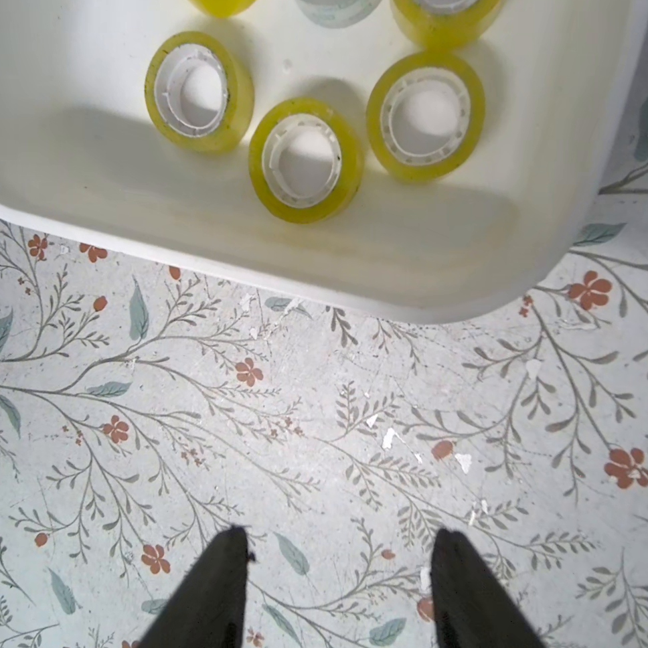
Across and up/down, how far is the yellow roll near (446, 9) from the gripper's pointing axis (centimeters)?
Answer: right: 3.7 centimeters; up: 10.4 centimeters
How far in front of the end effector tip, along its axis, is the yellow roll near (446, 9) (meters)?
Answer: 0.141 meters
